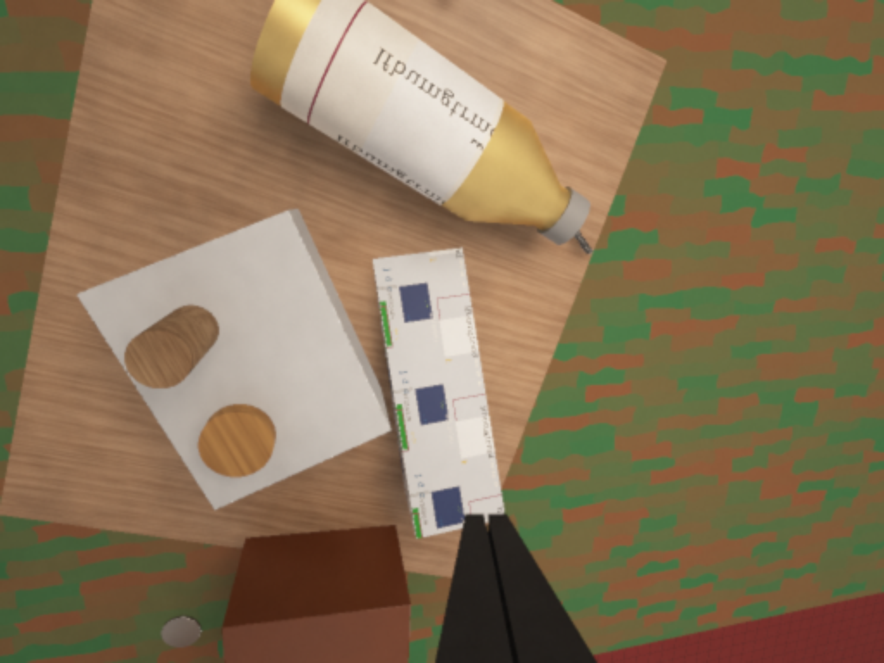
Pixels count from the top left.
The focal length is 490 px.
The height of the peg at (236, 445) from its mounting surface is 1 cm.
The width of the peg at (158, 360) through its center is 2 cm.
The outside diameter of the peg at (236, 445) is 3 cm.
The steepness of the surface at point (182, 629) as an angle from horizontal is 0 degrees.
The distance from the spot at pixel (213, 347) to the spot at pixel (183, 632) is 23 cm.
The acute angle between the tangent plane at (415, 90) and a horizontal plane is 6 degrees.
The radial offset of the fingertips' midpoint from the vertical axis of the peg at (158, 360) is 11 cm.
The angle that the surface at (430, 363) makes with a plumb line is 73 degrees.
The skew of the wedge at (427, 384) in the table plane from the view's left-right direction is 84 degrees.
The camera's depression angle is 71 degrees.
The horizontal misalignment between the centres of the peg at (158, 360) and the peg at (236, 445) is 6 cm.
